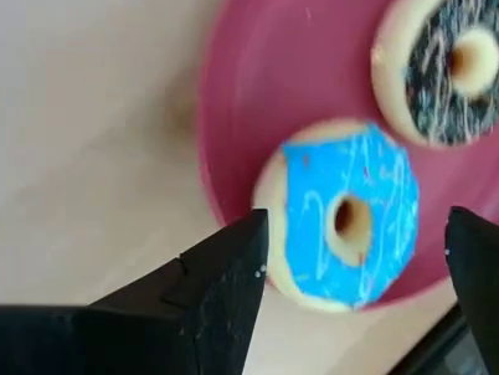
How far is the red plate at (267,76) from the end of the gripper fingers in centimeters? Roughly is fine. ~9 cm
Is the blue-iced donut at (337,227) less than 3 cm away from the gripper tips or not? No
I'm trying to aim at the chocolate donut at (452,56) — tell me the sideways and up/down shift. Use centimeters. Roughly is fine. 6 cm right / 4 cm up
In the direction the gripper is pointing, how far off is the chocolate donut at (452,56) in centimeters? Roughly is fine. ~9 cm
